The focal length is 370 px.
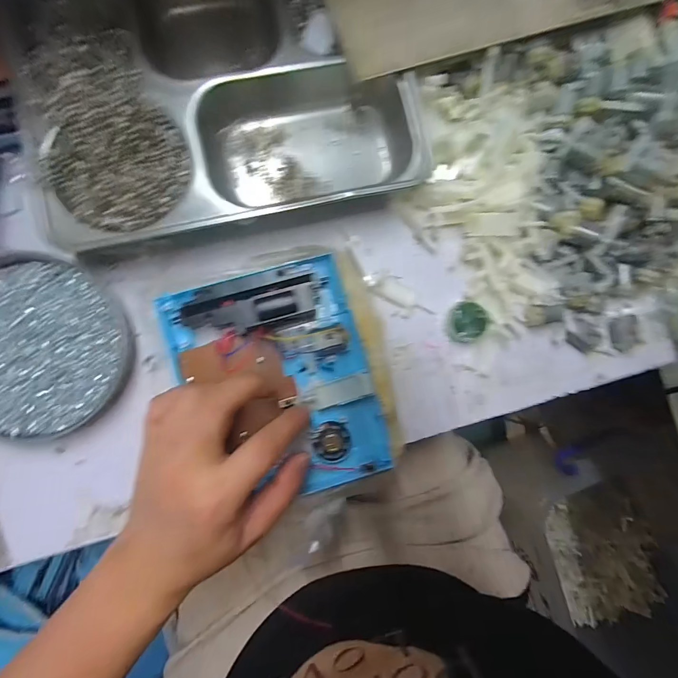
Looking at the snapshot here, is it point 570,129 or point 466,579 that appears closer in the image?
point 570,129

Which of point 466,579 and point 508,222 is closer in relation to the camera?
point 508,222

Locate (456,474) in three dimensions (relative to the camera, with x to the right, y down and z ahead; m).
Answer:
(0.123, 0.142, 0.386)

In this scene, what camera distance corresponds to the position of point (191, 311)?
244 millimetres

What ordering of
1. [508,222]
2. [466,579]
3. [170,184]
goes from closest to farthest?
1. [170,184]
2. [508,222]
3. [466,579]

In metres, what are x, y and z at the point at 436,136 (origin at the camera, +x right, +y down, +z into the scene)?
(0.077, -0.159, 0.288)

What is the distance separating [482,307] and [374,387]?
12.0 centimetres

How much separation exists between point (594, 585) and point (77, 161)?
1.151 meters

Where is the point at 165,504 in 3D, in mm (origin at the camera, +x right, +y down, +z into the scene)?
(-99, 95, 209)

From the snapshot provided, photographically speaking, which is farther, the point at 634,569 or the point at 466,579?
the point at 634,569

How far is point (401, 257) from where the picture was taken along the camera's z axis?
31.9cm

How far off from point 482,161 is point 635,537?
0.941 metres

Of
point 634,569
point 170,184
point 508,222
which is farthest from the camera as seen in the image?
point 634,569

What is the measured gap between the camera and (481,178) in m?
0.294

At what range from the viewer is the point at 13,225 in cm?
29.4

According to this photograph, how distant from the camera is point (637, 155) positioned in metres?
0.286

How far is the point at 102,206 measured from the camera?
0.257m

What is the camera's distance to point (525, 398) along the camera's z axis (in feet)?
1.036

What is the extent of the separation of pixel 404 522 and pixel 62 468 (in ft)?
0.968

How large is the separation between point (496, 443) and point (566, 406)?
0.643 ft

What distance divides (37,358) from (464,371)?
1.120 ft

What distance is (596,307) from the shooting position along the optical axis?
31.5 cm

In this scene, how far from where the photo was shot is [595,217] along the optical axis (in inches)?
11.84
